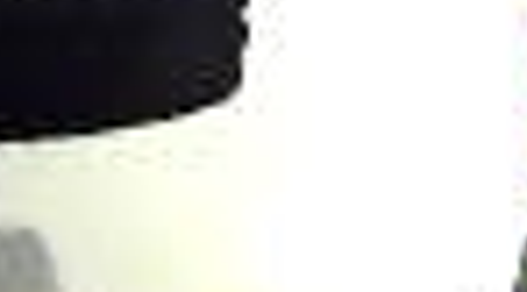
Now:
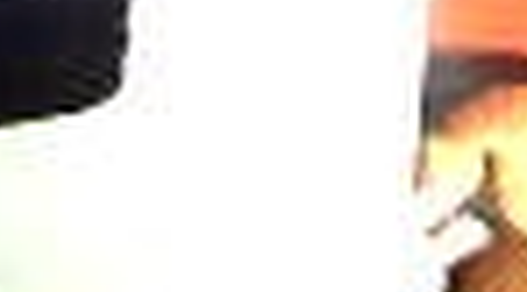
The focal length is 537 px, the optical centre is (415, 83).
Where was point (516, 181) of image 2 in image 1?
out of view
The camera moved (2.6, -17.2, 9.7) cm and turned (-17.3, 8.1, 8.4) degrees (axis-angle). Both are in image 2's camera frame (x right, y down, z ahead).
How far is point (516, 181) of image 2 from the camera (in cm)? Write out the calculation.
Match in image 1: out of view, so can't triangulate
Depth by eye ≈ 42.9 cm
